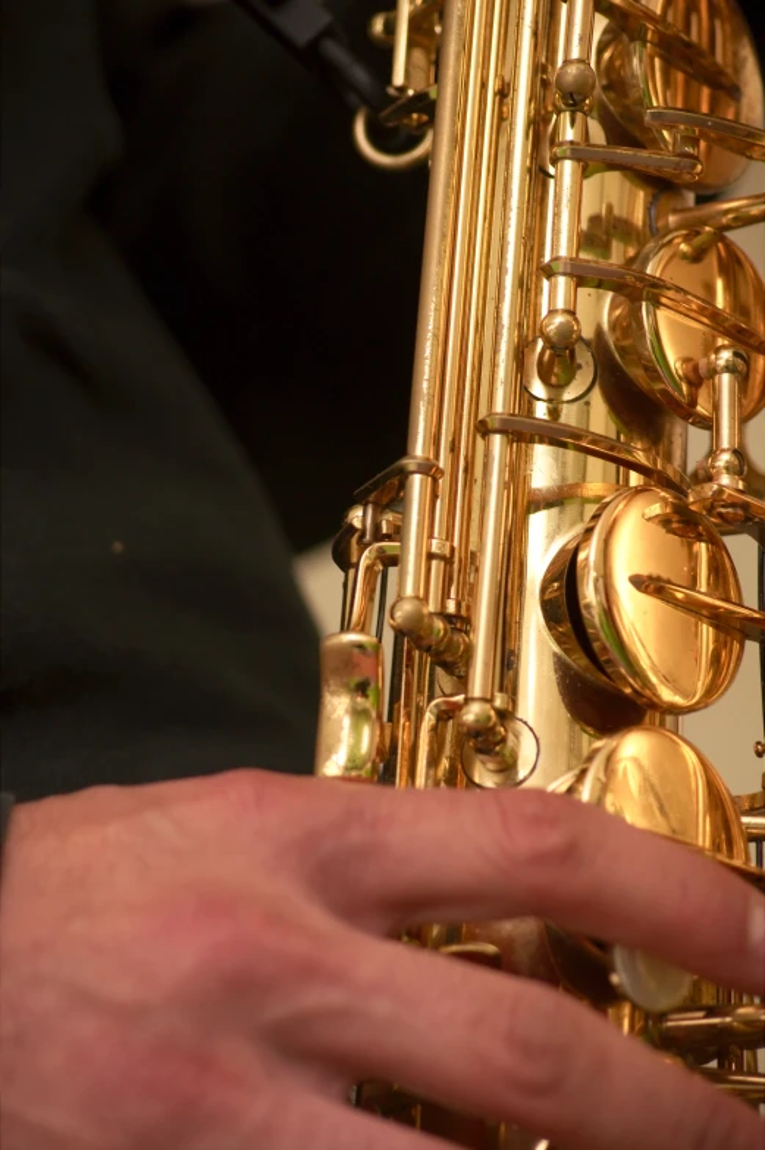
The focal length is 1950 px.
Measure the width of the metal ring located at (388, 156) from the image. Reply in plain English.
The physical width of the metal ring located at (388, 156) comes out to 1.3 centimetres.
